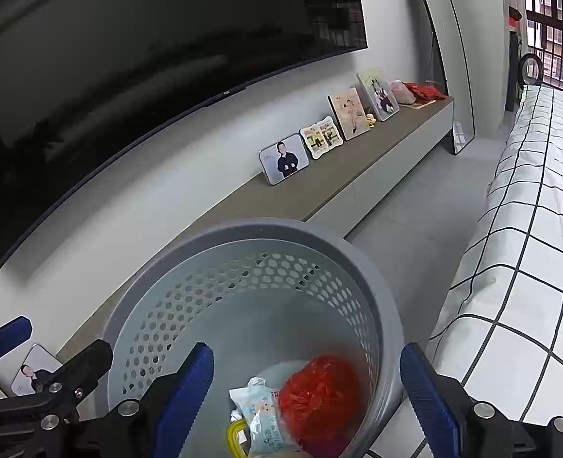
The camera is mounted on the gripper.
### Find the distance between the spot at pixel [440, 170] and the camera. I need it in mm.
1479 millimetres

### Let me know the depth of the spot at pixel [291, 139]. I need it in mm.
964 millimetres

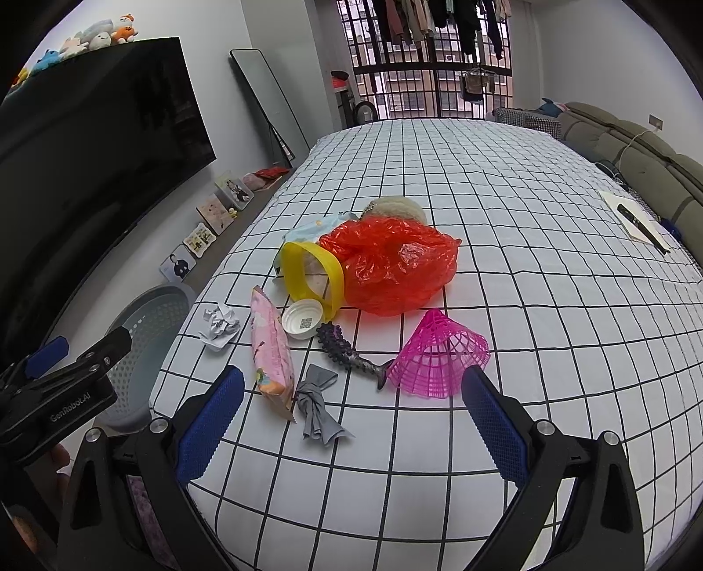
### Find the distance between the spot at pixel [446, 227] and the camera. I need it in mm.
317 millimetres

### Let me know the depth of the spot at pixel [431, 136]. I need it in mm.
661 millimetres

